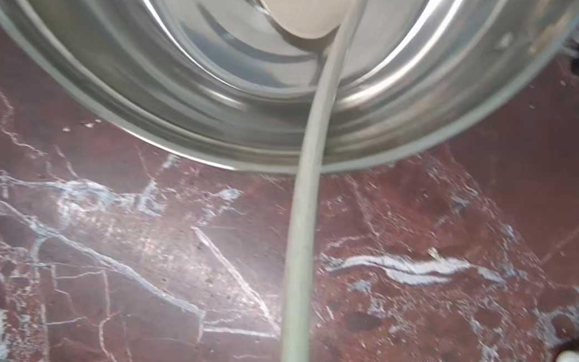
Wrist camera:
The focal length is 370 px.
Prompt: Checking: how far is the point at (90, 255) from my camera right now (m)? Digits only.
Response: 0.263

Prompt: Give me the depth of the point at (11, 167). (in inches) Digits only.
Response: 10.1

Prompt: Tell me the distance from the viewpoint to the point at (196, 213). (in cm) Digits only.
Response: 26.1

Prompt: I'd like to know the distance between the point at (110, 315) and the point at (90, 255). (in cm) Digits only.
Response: 4.2

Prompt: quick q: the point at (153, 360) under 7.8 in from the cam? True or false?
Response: False

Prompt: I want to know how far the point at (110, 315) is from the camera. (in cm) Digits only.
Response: 26.8

